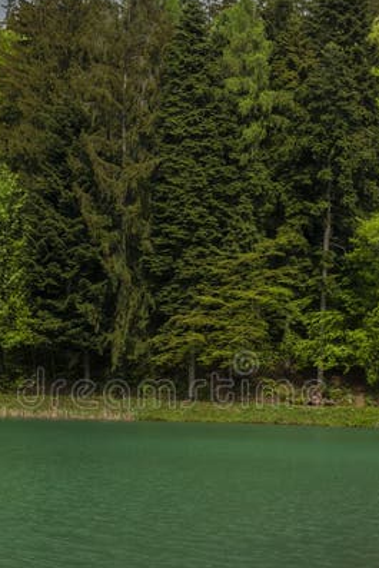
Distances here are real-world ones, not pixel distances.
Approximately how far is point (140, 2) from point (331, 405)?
28.4 metres

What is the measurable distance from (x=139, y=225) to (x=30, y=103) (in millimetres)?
14440

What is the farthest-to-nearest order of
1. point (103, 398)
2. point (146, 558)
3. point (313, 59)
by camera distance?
point (313, 59)
point (103, 398)
point (146, 558)

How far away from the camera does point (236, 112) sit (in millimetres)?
56509

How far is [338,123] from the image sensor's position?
53.3 meters

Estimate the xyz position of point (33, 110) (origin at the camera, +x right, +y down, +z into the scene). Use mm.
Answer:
(-11153, -12221, 60091)

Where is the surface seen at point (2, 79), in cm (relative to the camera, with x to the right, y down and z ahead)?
(-1433, -1545, 6449)

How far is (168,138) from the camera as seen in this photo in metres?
53.8

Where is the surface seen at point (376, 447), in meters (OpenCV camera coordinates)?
(7.96, 6.92, 34.26)

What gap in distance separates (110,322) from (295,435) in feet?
53.7

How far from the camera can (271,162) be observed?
5621cm

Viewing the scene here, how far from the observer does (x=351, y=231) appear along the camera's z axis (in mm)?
54037

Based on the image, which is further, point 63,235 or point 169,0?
point 169,0

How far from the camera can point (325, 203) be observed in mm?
53167

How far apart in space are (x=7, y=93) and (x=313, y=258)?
27538 mm

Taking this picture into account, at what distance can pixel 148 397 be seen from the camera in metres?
49.8

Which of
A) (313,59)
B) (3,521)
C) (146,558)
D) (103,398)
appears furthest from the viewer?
(313,59)

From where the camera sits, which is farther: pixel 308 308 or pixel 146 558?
pixel 308 308

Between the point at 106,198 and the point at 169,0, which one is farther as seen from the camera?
the point at 169,0

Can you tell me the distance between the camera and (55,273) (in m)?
51.5

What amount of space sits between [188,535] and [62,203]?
4009 centimetres

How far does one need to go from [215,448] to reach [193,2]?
115ft

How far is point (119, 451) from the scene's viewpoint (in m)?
29.7
